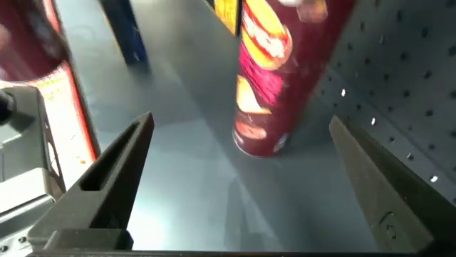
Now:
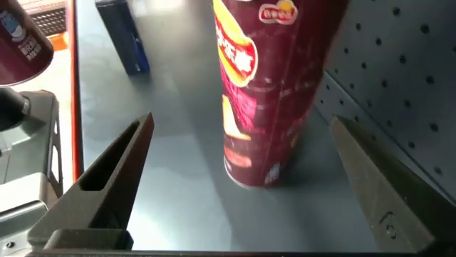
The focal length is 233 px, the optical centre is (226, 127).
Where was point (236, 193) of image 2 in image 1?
[247, 165]
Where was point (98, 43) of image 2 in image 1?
[89, 35]
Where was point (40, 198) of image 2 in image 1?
[46, 192]
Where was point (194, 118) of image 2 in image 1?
[198, 103]
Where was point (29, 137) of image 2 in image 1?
[20, 134]
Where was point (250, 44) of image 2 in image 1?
[286, 35]
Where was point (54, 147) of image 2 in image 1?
[48, 142]
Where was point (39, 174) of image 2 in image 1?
[40, 169]
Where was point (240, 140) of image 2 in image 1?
[259, 114]
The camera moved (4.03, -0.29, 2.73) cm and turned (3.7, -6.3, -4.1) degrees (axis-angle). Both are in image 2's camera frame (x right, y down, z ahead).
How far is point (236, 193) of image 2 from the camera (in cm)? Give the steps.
In image 1: (247, 165)
Lens distortion: small
Corrected for the turn = (247, 165) rotated by (-3.7, 6.3, 4.1) degrees = (270, 184)
Shift in x = 270 - 236 = 34 px
Pixels from centre = 270 - 226 = 44 px
Depth = (focal length * move right - pixels from centre * move ahead) / shift = (233 * 4.03 - 44 * 2.73) / 34 = (938.99 - 120.12) / 34 = 818.87 / 34 = 24.1 cm
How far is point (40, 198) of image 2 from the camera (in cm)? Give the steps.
In image 1: (46, 192)
Lens distortion: small
Corrected for the turn = (46, 192) rotated by (-3.7, 6.3, 4.1) degrees = (77, 191)
Shift in x = 77 - 40 = 37 px
Pixels from centre = 77 - 226 = -149 px
Depth = (focal length * move right - pixels from centre * move ahead) / shift = (233 * 4.03 - (-149) * 2.73) / 37 = (938.99 - (-406.77)) / 37 = 1345.76 / 37 = 36.4 cm
